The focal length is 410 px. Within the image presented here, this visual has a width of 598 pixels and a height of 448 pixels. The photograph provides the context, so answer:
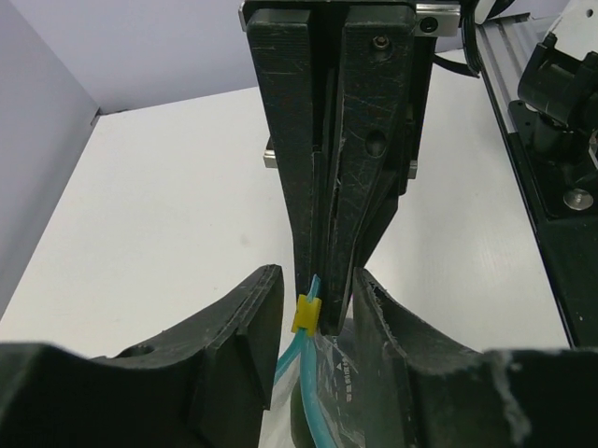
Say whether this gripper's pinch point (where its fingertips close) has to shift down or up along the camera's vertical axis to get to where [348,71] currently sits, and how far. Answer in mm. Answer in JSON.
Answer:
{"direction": "up", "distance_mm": 70}

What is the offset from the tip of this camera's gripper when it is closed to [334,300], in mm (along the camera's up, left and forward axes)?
(-12, -8, 13)

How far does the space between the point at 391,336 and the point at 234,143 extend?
2.021 ft

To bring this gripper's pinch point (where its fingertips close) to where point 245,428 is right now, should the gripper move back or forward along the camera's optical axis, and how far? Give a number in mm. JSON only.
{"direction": "back", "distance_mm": 59}

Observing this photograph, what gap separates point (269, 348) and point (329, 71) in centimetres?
10.1

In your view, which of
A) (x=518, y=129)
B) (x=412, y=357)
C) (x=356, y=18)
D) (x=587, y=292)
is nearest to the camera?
(x=412, y=357)

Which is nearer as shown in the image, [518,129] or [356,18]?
[356,18]

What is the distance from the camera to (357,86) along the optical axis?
0.140 metres

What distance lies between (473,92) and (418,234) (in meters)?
0.262

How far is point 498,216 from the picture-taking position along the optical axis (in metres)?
0.460

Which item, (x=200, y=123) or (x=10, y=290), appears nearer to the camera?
(x=10, y=290)

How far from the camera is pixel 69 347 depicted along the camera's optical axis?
522mm

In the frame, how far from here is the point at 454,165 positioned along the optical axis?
0.519 metres

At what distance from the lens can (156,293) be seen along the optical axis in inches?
21.03

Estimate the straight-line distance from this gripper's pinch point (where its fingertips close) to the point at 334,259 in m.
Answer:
0.014

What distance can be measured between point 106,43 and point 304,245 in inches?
29.38

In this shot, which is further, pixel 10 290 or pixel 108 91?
pixel 108 91

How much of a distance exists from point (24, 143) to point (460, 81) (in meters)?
0.710

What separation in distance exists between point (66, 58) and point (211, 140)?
0.340 meters

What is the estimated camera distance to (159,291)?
534 millimetres

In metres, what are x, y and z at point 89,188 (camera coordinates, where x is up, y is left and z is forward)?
(0.060, 0.347, 0.698)

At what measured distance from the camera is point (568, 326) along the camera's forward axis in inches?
14.73

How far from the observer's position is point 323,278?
0.540ft

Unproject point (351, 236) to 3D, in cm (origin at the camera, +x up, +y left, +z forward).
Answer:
(-0.5, -2.1, 15.7)

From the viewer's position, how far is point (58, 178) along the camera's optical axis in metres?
0.752

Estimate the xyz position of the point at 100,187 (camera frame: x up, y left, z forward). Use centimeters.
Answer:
(6.1, 32.6, 69.2)

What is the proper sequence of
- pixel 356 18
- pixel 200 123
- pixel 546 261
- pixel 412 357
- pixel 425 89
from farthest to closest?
pixel 200 123, pixel 546 261, pixel 425 89, pixel 356 18, pixel 412 357
